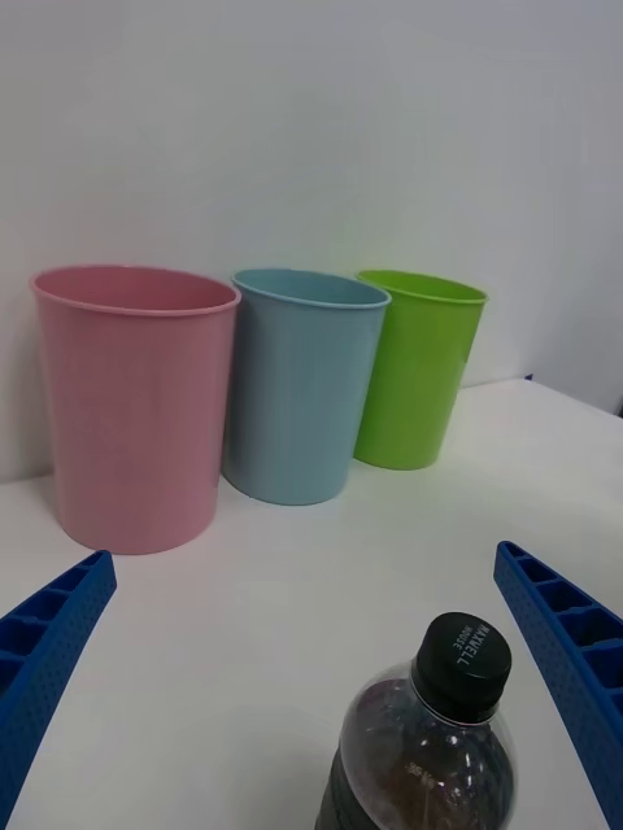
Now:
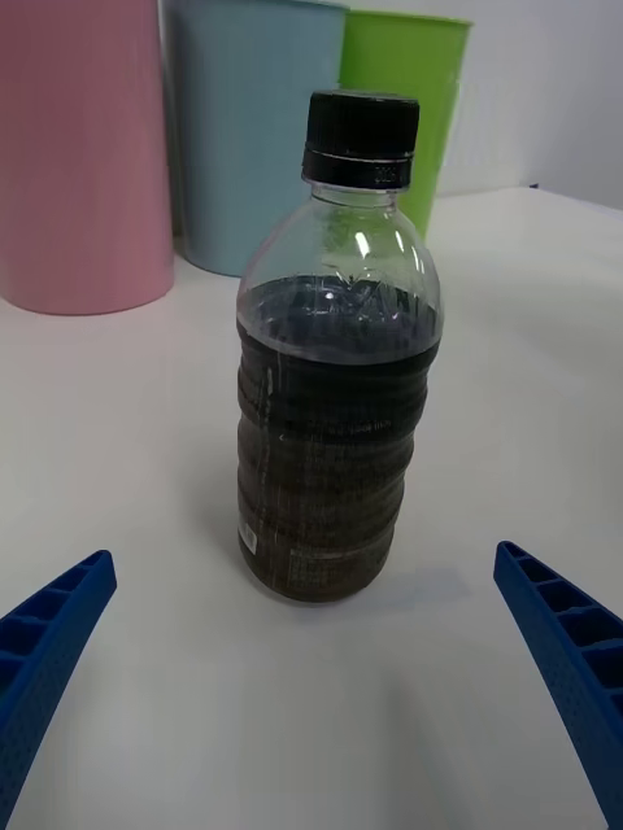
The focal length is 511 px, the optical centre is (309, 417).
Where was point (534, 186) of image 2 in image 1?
[529, 377]
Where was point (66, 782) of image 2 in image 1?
out of view
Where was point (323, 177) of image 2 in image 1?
[433, 706]
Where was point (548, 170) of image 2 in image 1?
[543, 363]
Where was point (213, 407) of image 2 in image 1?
[267, 691]
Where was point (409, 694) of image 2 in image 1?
out of view
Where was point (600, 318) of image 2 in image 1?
[605, 565]
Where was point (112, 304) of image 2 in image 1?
[167, 544]
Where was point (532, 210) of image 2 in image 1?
[532, 409]
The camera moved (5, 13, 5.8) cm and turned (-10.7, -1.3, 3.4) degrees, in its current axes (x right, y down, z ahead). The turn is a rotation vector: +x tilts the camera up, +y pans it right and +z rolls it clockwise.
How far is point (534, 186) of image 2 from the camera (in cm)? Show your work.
In image 1: (529, 377)
Lens distortion: small
Corrected for the turn = (529, 377) rotated by (10.7, 1.3, -3.4) degrees = (545, 263)
Shift in y = 263 - 186 = 77 px
Pixels from centre = 263 - 417 = -154 px
Depth = (focal length · move down - pixels from centre · move ahead) / shift = (511 · 13 - (-154) · 5.8) / 77 = (6643 - (-893.2)) / 77 = 7536.2 / 77 = 97.9 cm
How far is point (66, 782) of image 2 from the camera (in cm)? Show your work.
In image 1: out of view, so can't triangulate
Depth by eye ≈ 15.9 cm
